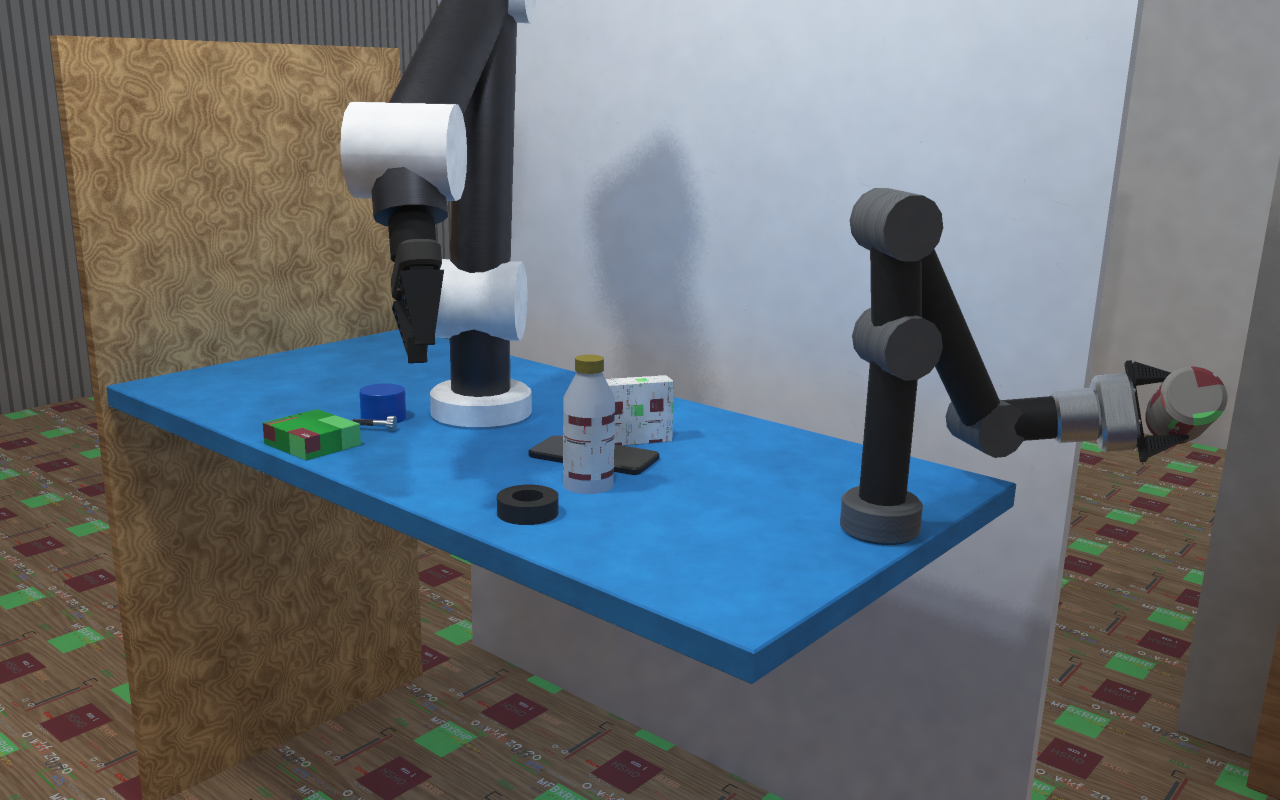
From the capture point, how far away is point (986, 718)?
1492 mm

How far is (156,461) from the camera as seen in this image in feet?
5.246

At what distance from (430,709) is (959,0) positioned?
1.432 m

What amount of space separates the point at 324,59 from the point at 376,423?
64.8 centimetres

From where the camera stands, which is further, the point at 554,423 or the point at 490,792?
the point at 490,792

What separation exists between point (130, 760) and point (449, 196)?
48.33 inches

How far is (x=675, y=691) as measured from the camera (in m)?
1.865

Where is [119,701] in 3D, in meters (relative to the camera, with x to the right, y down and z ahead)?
(-0.927, 0.537, 1.982)

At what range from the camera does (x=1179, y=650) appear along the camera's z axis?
7.371 ft

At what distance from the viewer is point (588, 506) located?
44.86 inches

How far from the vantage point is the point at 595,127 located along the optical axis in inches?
68.01

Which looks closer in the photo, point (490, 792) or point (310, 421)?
point (310, 421)

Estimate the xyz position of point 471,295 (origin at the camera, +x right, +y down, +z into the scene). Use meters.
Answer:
(-0.203, -0.126, 1.342)

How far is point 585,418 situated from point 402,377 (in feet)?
1.743

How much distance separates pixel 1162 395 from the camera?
1130 millimetres

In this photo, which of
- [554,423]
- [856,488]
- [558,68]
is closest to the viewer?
[856,488]

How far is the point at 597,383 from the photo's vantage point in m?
1.152
